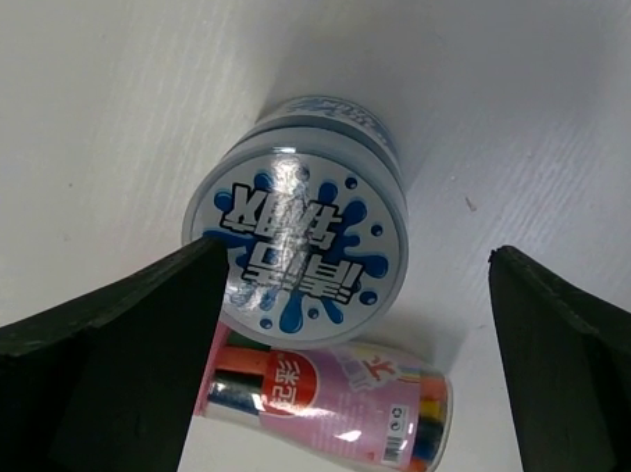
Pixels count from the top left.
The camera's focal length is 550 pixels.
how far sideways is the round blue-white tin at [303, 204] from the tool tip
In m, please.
left: 0.013

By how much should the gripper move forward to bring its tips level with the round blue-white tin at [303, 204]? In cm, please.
0.8

